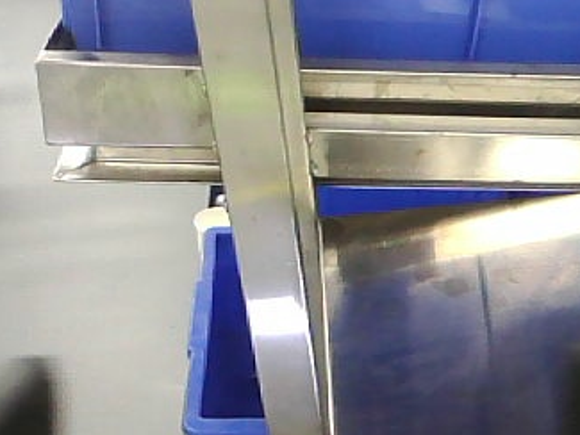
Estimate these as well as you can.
If I'm looking through this camera, how far away is the surface at (106, 316)? approximately 1814 mm
If I'm looking through this camera, how far away is the surface at (182, 141)? approximately 664 mm
If I'm looking through this camera, how far away is the surface at (409, 132)? approximately 628 mm
If I'm looking through this camera, how far away is the surface at (147, 47)? approximately 685 mm
If I'm looking through this camera, how far away is the surface at (125, 170)? approximately 694 mm
If I'm looking through this camera, how far away is the surface at (29, 384)? approximately 121 mm
How far is the surface at (154, 218) from me, looking through this camera? approximately 2096 mm
